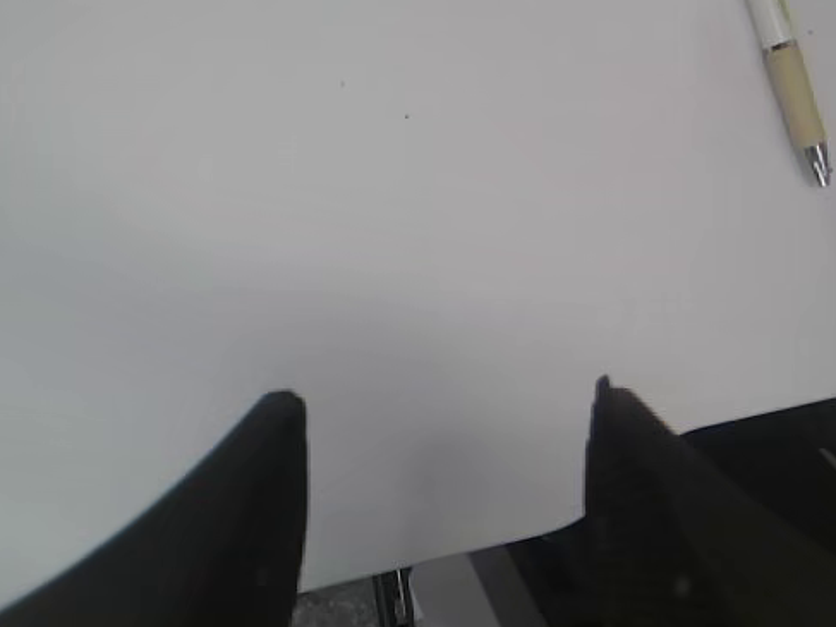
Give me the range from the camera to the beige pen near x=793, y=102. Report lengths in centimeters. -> 31
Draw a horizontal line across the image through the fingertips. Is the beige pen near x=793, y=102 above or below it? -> Above
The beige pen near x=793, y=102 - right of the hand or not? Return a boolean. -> True
